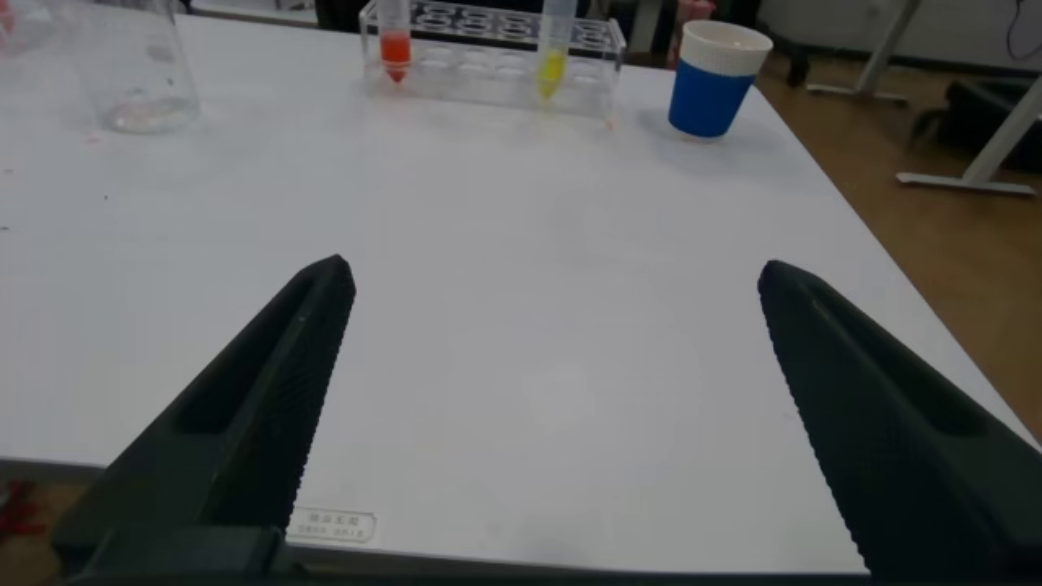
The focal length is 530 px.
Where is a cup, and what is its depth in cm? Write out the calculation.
Location: (725, 49)
Endpoints: (675, 73), (749, 86)
Span in pixels = √((749 − 675)² + (86 − 73)²) = 75 px
Real span ≈ 6.5 cm
Distance from the camera = focal length × real span ÷ span in pixels = 530 × 6.5 ÷ 75 = 45.9 cm
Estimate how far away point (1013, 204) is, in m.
2.052
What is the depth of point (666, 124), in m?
0.523
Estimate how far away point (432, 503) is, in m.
0.224
